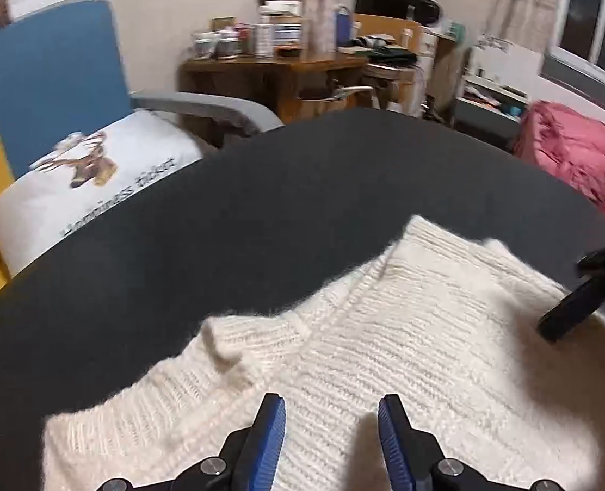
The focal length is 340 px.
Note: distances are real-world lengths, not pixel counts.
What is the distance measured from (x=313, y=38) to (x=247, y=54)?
41.4 cm

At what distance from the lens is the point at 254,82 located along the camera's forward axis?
4.039 ft

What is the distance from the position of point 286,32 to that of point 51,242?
3.632 ft

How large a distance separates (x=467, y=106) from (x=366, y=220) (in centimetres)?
248.1

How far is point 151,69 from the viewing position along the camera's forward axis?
3.493ft

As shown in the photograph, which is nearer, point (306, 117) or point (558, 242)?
point (558, 242)

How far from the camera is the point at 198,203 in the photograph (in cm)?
32.4

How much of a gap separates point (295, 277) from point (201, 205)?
13.7 centimetres

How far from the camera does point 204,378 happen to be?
0.16m

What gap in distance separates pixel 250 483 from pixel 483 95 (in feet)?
9.14

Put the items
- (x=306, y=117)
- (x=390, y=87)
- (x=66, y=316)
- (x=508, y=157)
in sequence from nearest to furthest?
(x=66, y=316), (x=508, y=157), (x=306, y=117), (x=390, y=87)

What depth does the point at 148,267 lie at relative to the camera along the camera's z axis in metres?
0.25

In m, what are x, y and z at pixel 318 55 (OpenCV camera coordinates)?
(0.045, -0.787, 1.221)

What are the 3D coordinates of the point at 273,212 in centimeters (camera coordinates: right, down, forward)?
(-2.6, -3.1, 31.0)

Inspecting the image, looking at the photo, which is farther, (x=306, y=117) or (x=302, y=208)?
(x=306, y=117)

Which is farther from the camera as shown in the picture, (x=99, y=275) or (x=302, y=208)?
(x=302, y=208)

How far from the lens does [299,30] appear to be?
1.16 meters

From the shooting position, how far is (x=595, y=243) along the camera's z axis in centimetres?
31.9

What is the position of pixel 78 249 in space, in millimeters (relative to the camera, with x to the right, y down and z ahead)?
(-217, -8, 274)

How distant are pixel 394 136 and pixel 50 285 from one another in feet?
1.60

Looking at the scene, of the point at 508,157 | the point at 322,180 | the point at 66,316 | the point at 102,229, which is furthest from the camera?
the point at 508,157

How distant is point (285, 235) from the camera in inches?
11.11

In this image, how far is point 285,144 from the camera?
0.44 metres
